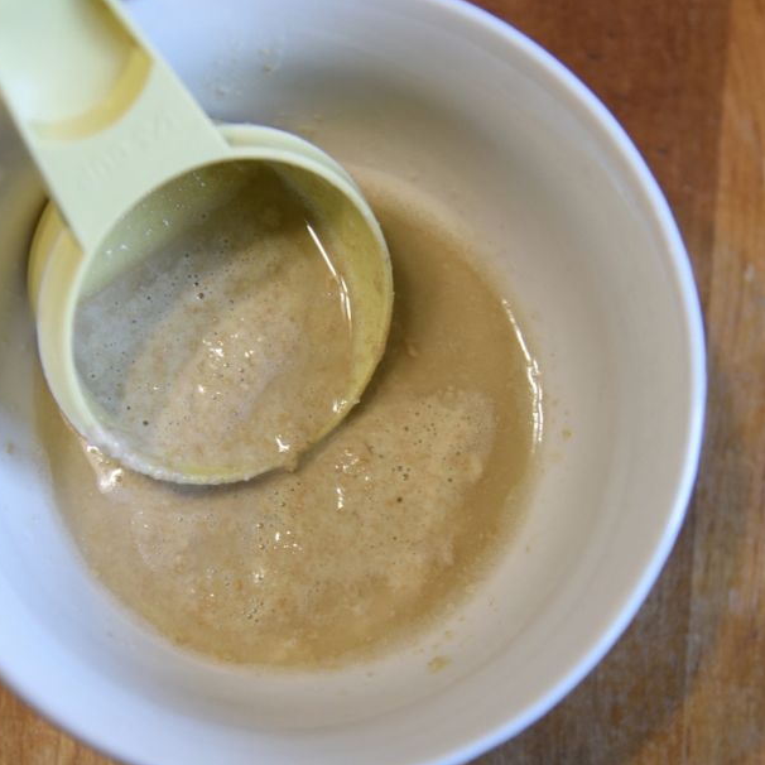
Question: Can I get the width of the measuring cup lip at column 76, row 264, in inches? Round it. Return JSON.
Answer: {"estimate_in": 3}

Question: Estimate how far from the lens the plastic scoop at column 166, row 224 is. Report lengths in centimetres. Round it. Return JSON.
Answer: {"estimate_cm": 35}

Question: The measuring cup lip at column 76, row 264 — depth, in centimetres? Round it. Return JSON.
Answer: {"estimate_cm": 32}

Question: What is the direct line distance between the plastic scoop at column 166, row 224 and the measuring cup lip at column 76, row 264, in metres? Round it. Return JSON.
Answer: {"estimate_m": 0.04}

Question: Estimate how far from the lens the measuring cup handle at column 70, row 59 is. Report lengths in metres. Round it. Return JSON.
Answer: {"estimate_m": 0.30}

